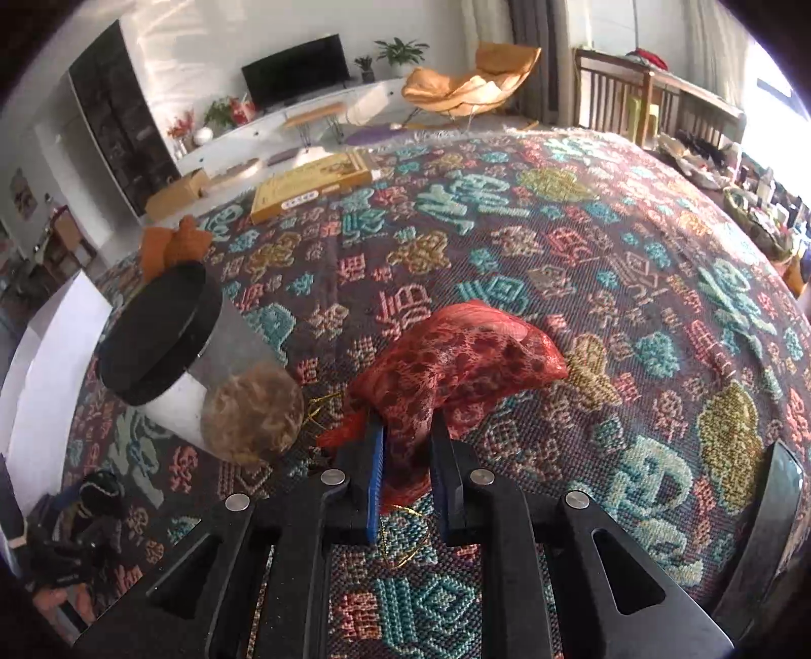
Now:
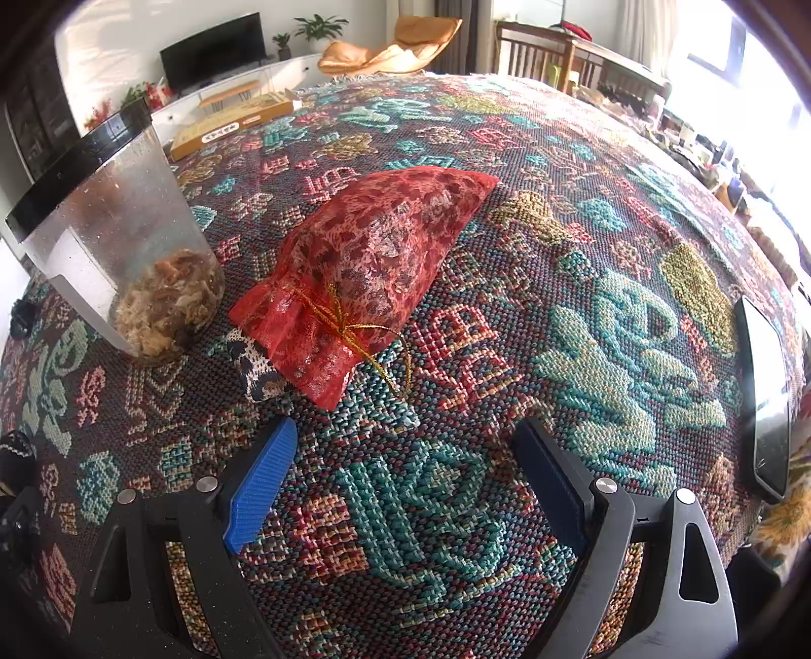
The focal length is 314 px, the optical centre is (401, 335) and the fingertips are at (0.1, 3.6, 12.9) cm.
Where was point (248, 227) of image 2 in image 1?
[324, 349]
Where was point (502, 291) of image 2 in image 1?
[532, 461]
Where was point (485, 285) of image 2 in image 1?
[518, 456]
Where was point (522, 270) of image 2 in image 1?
[555, 443]
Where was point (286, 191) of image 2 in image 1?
[361, 307]
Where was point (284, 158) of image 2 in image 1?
[361, 258]
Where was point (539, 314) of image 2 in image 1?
[556, 487]
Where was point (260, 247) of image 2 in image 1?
[335, 377]
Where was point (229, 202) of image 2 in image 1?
[307, 309]
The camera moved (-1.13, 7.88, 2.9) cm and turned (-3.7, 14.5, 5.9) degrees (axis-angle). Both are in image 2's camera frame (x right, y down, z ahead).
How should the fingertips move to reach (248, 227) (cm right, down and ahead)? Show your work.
Match in image 1: (324, 349)
Lens distortion: too large to triangulate
Estimated depth ~ 18.7 cm
Right of the camera ~ -10.5 cm
Down from the camera ~ -7.4 cm
Offset = (right, down, depth) - fingertips = (-10.5, -7.4, 18.7) - (0.1, 3.6, 12.9) = (-10.6, -11.0, 5.8) cm
Between the fingers? no
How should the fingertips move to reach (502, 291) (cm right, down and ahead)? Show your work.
Match in image 1: (532, 461)
Lens distortion: too large to triangulate
Estimated depth ~ 15.0 cm
Right of the camera ~ 5.1 cm
Down from the camera ~ -2.2 cm
Offset = (right, down, depth) - fingertips = (5.1, -2.2, 15.0) - (0.1, 3.6, 12.9) = (5.0, -5.8, 2.1) cm
Between the fingers? no
